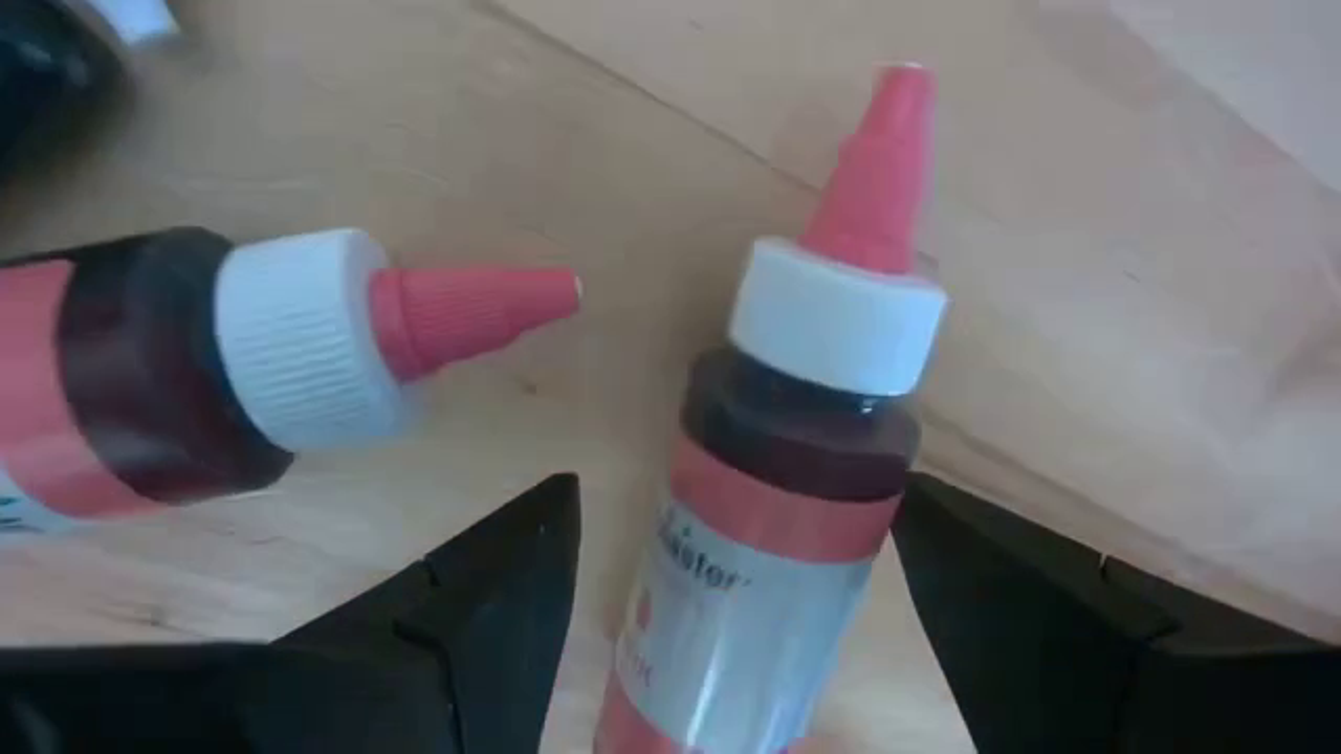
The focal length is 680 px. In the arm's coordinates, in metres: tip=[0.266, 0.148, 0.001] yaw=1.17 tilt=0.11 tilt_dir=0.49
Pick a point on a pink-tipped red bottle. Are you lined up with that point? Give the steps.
Pink-tipped red bottle: at (799, 442)
Going straight down, the gripper lands at: (737, 495)
Offset right in the image ≈ 0.004 m
Offset up in the image ≈ 0.019 m
Image right, in the arm's axes = (cos(yaw), sin(yaw)) = (cos(1.17), sin(1.17)) = (0.390, 0.921)
Image up, in the arm's axes = (-sin(yaw), cos(yaw)) = (-0.921, 0.390)
Move = offset right × image right + offset up × image up = 0.004 × (0.390, 0.921) + 0.019 × (-0.921, 0.390) = (-0.016, 0.011) m
Target = tip + move = (0.266, 0.148) + (-0.016, 0.011) = (0.250, 0.159) m
Length of the move = √((-0.016)² + 0.011²) = 0.019 m
Lined up (within 0.02 m)? 0.019 < 0.02, so yes
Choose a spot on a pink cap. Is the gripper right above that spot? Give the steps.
Pink cap: at (860, 231)
Going straight down, the gripper lands at: (737, 495)
Offset right in the image ≈ 0.012 m
Offset up in the image ≈ 0.043 m
Image right, in the arm's axes = (cos(yaw), sin(yaw)) = (cos(1.17), sin(1.17)) = (0.390, 0.921)
Image up, in the arm's axes = (-sin(yaw), cos(yaw)) = (-0.921, 0.390)
Move = offset right × image right + offset up × image up = 0.012 × (0.390, 0.921) + 0.043 × (-0.921, 0.390) = (-0.035, 0.028) m
Target = tip + move = (0.266, 0.148) + (-0.035, 0.028) = (0.231, 0.176) m
Length of the move = √((-0.035)² + 0.028²) = 0.045 m
Lined up (within 0.02 m)? 0.045 ≥ 0.02, so no
